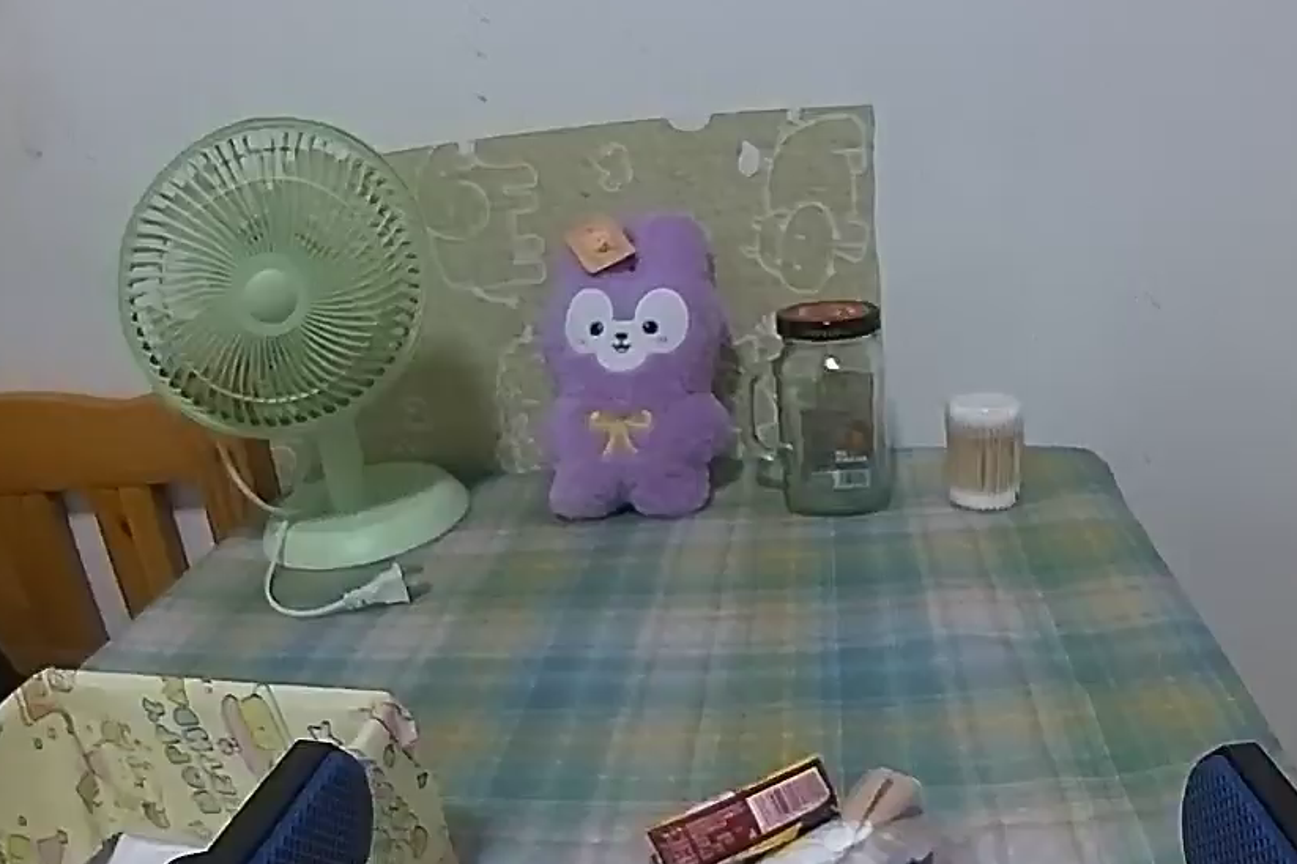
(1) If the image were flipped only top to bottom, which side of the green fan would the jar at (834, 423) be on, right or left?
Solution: Right
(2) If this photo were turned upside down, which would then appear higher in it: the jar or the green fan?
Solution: The jar
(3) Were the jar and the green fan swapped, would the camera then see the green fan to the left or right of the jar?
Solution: Right
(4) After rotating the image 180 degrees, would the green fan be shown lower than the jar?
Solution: Yes
